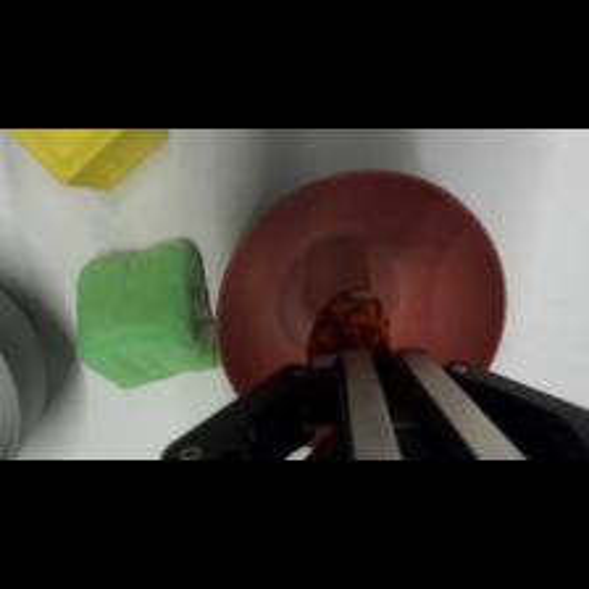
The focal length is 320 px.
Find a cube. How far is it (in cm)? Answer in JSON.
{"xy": [143, 316], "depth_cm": 19.1}
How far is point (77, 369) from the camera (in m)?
0.241
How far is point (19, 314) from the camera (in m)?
0.205
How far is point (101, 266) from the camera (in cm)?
20.5
